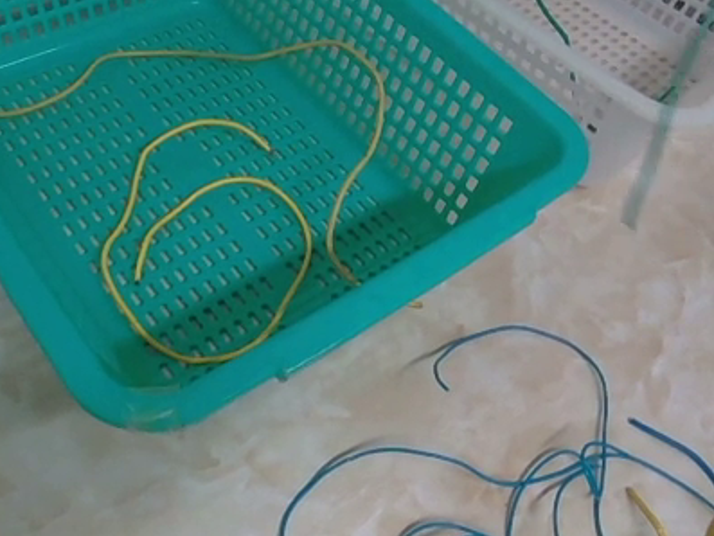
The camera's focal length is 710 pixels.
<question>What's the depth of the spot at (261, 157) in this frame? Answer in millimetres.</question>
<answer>444 mm.</answer>
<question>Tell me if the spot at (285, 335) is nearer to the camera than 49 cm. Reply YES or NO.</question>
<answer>YES.</answer>
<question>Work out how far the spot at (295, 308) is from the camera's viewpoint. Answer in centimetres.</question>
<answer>38.5 cm.</answer>
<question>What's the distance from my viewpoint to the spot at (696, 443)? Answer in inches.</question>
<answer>14.9 in.</answer>
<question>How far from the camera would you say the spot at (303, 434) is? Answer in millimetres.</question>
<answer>349 mm.</answer>
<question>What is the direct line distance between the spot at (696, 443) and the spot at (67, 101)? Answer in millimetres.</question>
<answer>424 mm.</answer>
